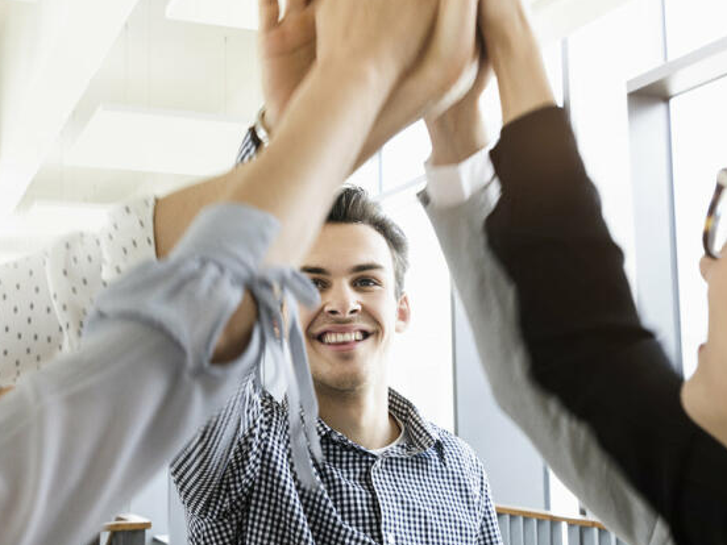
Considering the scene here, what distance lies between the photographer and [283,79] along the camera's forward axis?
0.94 metres

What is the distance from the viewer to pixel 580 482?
1026mm

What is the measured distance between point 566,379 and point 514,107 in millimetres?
273

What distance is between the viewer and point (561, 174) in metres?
0.97

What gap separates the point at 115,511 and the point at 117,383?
99 millimetres

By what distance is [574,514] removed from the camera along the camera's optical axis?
14.2 feet

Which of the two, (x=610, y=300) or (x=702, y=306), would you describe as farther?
(x=702, y=306)

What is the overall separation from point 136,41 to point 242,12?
259cm

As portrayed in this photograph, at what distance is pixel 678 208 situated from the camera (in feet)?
14.0

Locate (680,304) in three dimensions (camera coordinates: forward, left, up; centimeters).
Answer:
(418, -131, -14)

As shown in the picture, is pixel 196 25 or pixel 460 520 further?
pixel 196 25

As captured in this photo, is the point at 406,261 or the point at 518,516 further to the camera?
the point at 518,516

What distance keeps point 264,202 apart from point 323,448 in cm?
103

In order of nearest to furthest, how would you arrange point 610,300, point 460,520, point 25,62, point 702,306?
point 610,300 < point 460,520 < point 702,306 < point 25,62

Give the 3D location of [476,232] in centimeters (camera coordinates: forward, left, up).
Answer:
(105, -12, 4)

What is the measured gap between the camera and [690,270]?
4164mm

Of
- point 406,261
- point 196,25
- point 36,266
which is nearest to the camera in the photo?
point 36,266

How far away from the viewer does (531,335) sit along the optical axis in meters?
1.01

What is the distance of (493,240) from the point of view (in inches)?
40.3

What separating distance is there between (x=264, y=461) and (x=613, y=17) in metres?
3.47

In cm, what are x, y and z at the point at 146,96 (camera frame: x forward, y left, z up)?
(763, 168, 136)

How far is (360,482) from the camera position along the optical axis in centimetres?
155

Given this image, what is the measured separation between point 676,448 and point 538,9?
3290 mm
